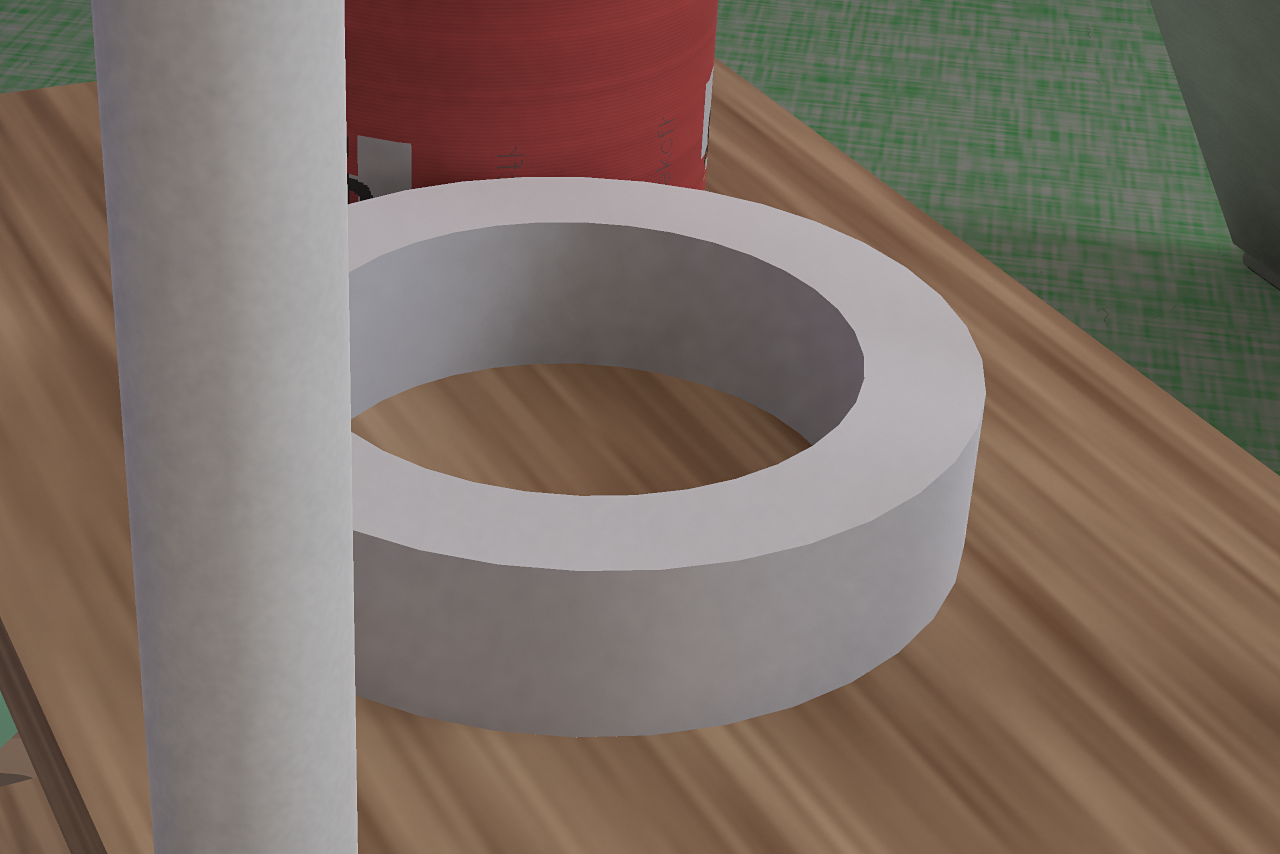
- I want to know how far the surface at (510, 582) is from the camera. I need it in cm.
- Roughly 26.7cm
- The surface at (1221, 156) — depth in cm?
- Roughly 77.0cm
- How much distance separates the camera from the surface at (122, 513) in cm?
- Roughly 31.5cm
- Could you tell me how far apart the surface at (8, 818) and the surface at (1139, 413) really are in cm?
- Roughly 27.5cm
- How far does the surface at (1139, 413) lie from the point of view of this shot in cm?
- Roughly 35.2cm
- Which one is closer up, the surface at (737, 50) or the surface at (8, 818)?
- The surface at (8, 818)
